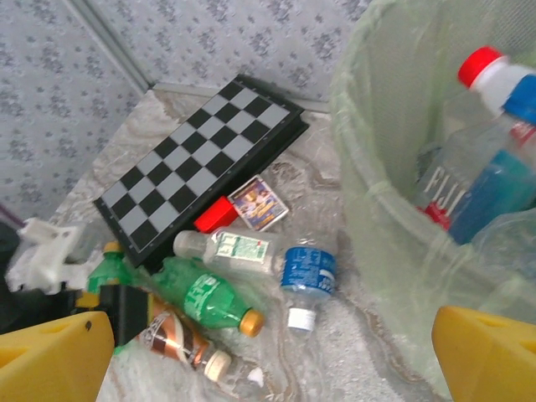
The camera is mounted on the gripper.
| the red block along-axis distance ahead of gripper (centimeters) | 36 |
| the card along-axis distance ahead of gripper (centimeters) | 37 |
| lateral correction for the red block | left |
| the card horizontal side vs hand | left |
